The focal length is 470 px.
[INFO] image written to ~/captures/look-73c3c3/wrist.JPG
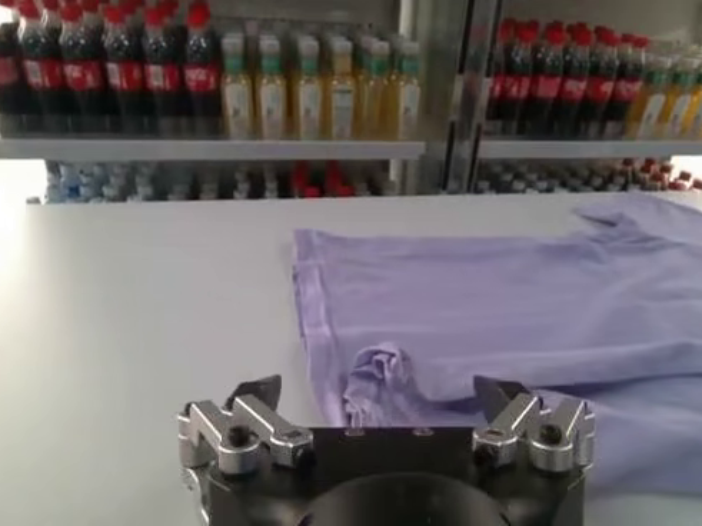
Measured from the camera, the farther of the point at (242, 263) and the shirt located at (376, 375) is the point at (242, 263).
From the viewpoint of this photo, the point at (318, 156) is one thousand twenty-five millimetres away.
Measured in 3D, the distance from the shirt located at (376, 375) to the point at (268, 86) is eight hundred thirteen millimetres.
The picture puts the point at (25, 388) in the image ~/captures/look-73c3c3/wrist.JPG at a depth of two hundred fifty-eight millimetres.
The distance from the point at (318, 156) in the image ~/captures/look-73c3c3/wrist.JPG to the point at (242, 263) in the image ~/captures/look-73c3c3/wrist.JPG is six hundred seventy-four millimetres.
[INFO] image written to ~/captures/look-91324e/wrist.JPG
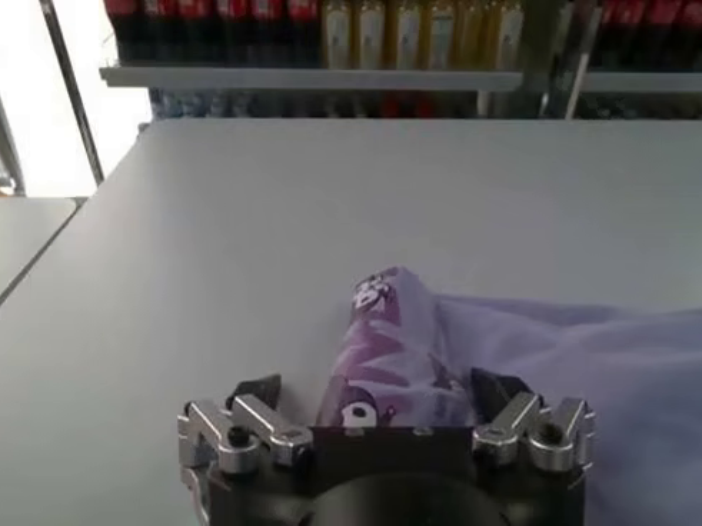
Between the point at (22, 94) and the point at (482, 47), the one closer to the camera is the point at (482, 47).
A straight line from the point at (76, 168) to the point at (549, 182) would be one thousand eight hundred twenty-three millimetres long.
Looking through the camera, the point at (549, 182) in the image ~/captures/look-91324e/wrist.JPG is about four hundred twenty-four millimetres away.
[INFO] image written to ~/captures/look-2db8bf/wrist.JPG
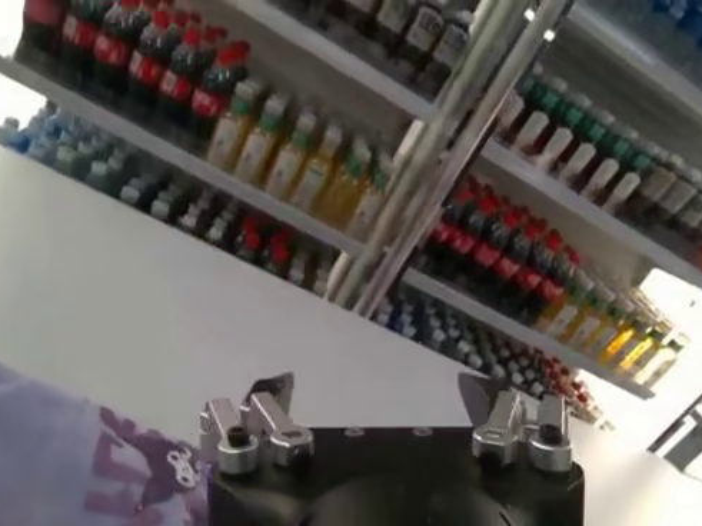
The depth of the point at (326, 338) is five hundred fifty-four millimetres.
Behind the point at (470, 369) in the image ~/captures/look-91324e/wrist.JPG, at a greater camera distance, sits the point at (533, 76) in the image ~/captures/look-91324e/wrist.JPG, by seven hundred thirty-six millimetres.
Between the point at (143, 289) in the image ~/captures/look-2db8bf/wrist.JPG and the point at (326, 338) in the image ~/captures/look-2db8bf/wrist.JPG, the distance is two hundred eight millimetres.
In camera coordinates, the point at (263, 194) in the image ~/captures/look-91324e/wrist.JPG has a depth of three hundred eighty-eight millimetres.
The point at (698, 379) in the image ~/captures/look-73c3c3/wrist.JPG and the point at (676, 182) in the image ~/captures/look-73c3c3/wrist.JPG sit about one thousand two hundred forty-nine millimetres from each other.
